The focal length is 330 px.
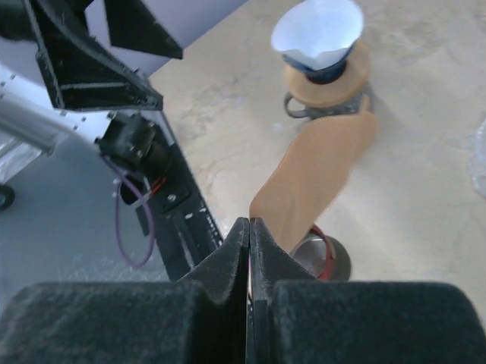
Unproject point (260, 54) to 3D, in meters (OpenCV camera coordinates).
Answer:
(0.035, -0.260, 0.672)

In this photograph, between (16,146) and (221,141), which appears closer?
(221,141)

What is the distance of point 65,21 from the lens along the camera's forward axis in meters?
0.229

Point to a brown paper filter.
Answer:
(315, 170)

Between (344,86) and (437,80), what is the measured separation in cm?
17.9

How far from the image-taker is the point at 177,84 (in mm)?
742

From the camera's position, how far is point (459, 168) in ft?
1.457

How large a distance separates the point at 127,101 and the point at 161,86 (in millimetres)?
508

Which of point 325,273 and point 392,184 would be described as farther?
point 392,184

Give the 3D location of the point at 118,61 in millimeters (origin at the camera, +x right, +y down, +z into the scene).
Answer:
(-97, -94, 261)

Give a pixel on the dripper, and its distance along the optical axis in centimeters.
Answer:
[326, 72], 42.0 centimeters

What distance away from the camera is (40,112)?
0.507 m

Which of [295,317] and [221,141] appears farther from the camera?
[221,141]

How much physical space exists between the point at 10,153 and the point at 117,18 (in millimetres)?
746

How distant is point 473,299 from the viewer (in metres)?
0.383

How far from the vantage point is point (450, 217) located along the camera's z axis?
425mm

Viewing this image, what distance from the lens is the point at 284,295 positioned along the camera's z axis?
0.034 metres

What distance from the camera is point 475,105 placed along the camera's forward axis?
465 millimetres

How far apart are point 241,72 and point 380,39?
10.57 inches
